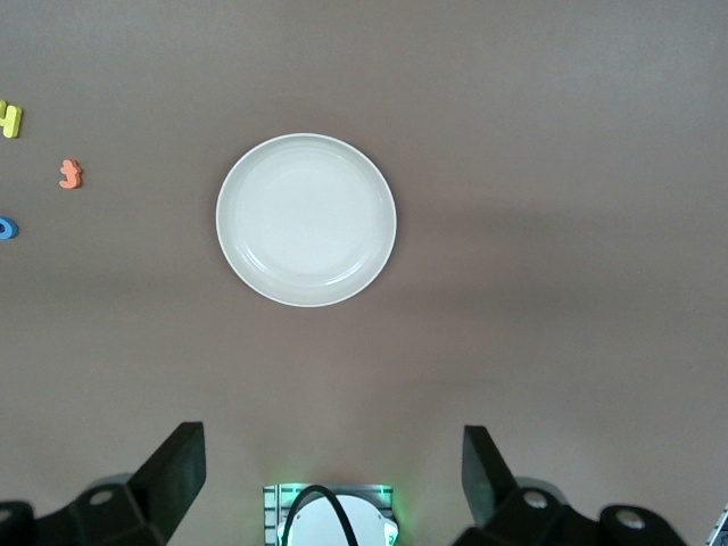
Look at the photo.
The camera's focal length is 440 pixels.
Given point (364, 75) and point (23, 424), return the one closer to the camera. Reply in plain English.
The nearer one is point (364, 75).
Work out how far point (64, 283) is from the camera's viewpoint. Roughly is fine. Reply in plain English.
Its depth is about 522 mm.
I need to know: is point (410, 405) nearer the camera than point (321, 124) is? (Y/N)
N
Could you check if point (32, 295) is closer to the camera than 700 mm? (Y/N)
Y
